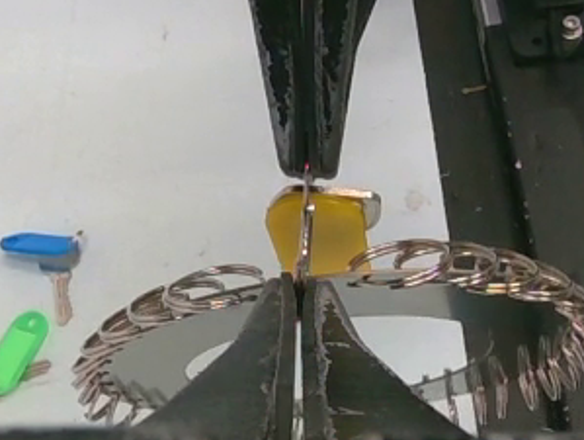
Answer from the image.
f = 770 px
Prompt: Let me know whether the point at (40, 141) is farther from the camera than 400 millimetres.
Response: Yes

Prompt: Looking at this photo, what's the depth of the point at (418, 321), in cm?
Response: 39.3

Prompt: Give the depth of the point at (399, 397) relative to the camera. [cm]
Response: 9.0

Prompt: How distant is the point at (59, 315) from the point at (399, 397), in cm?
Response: 36.6

